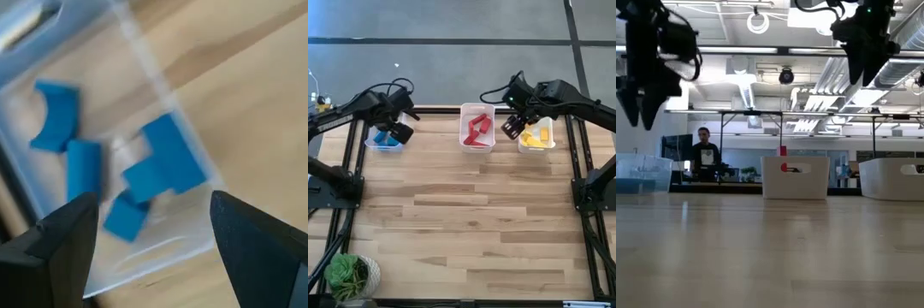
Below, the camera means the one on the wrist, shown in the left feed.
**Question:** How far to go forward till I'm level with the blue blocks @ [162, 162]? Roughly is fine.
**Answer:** 4 inches

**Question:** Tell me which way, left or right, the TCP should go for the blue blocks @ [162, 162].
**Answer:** Right

